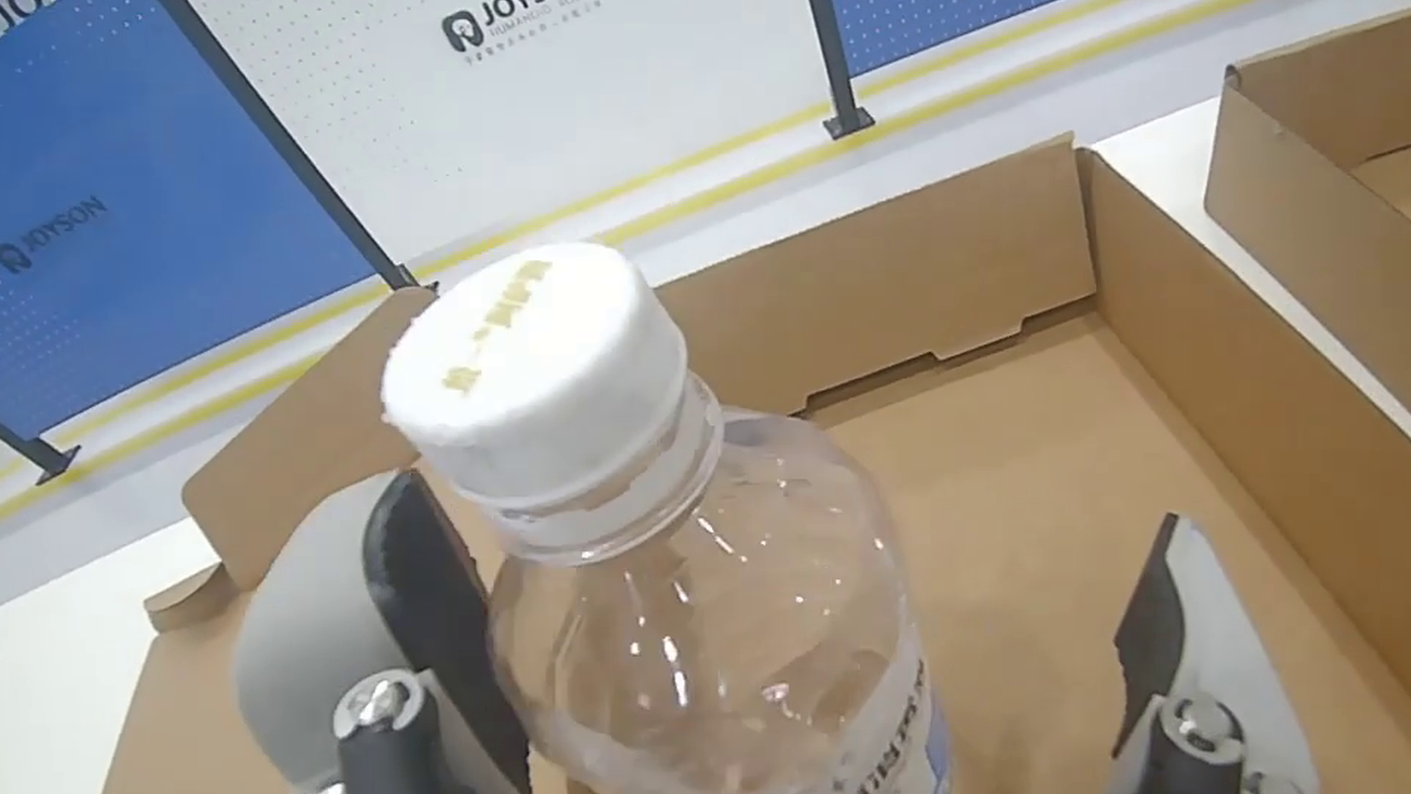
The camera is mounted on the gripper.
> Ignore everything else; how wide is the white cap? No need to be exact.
Roughly 0.03 metres
